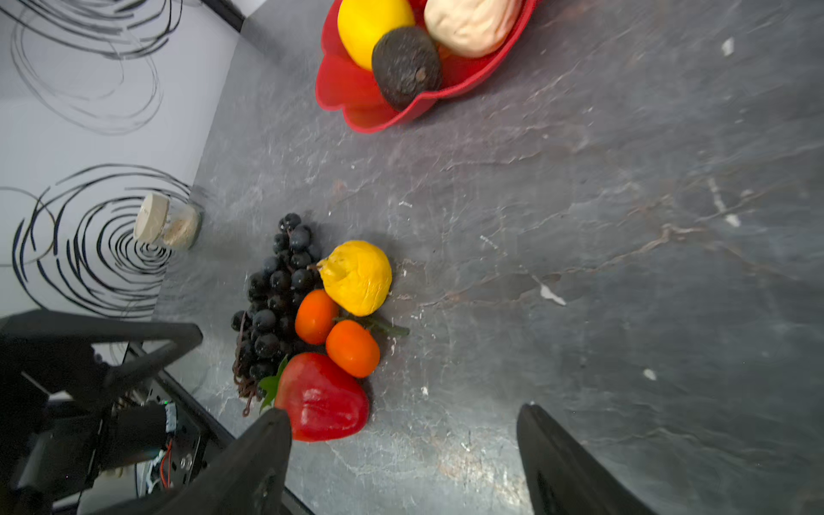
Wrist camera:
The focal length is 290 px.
Is the yellow lemon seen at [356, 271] more than 90 mm distant from the gripper fingertips along a straight line? True or false?

true

Starting from the yellow lemon, which way in the image do you go to reach the dark avocado: up or down?

up

Advancing 490 mm: do the gripper fingertips pass the glossy red flower-shaped bowl seen at [347, 90]? True or false?

true

In the frame, are the jaws right or left of the glossy red flower-shaped bowl seen at [347, 90]?

right

Straight-line check: does the cream wrinkled fruit seen at [470, 25] lie more than 400 mm from the fingertips? True or false?

false

In this photo, which way must the yellow lemon travel vertically to reach the glossy red flower-shaped bowl seen at [347, 90]: up or down?

up

